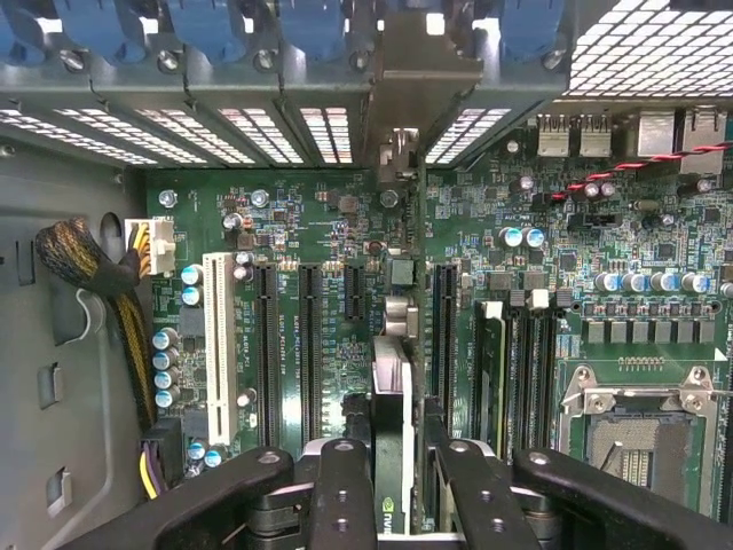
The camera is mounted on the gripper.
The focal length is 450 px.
what is distance of point <533, 360> to the camera
(a) 8 in
(b) 2 in
(c) 4 in
(d) 1 in

(a) 8 in

How far does point <205, 197> lie from the point of view of this shot?
(a) 2 in
(b) 8 in
(c) 4 in

(b) 8 in

Figure out whether point <267, 336> or point <76, 394> is nearer the camera.
(a) point <76, 394>
(b) point <267, 336>

(a) point <76, 394>

Tell me the distance from the camera to point <522, 22>.
(a) 3 in
(b) 2 in

(a) 3 in

